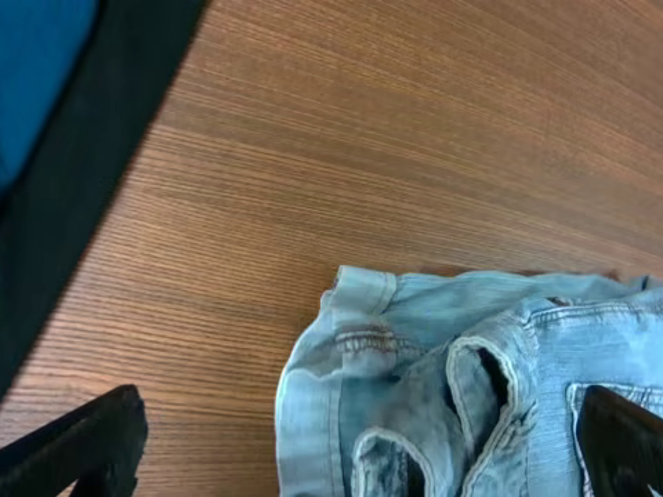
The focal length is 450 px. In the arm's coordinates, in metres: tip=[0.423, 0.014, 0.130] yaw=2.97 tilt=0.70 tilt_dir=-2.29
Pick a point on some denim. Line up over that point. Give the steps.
Denim: pixel (442, 367)
Where the gripper would land: (247, 349)
Offset right in the picture ≈ 0.075 m
Offset up in the picture ≈ -0.005 m
Picture right, in the arm's axes = (cos(yaw), sin(yaw)) = (cos(2.97), sin(2.97)) = (-0.985, 0.171)
Picture up, in the arm's axes = (-sin(yaw), cos(yaw)) = (-0.171, -0.985)
Move = offset right × picture right + offset up × picture up = 0.075 × (-0.985, 0.171) + (-0.005) × (-0.171, -0.985) = (-0.073, 0.018) m
Target = tip + move = (0.423, 0.014) + (-0.073, 0.018) = (0.350, 0.032) m
Length of the move = √((-0.073)² + 0.018²) = 0.075 m
Lined up before moving (within 0.02 m)? 0.075 ≥ 0.02, so no
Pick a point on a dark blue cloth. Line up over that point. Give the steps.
Dark blue cloth: pixel (0, 43)
Where the gripper would land: (247, 349)
Offset right in the picture ≈ -0.109 m
Offset up in the picture ≈ 0.128 m
Picture right, in the arm's axes = (cos(yaw), sin(yaw)) = (cos(2.97), sin(2.97)) = (-0.985, 0.171)
Picture up, in the arm's axes = (-sin(yaw), cos(yaw)) = (-0.171, -0.985)
Move = offset right × picture right + offset up × picture up = -0.109 × (-0.985, 0.171) + 0.128 × (-0.171, -0.985) = (0.085, -0.145) m
Target = tip + move = (0.423, 0.014) + (0.085, -0.145) = (0.508, -0.131) m
Length of the move = √(0.085² + (-0.145)²) = 0.168 m
Lined up before moving (within 0.02 m)? 0.168 ≥ 0.02, so no
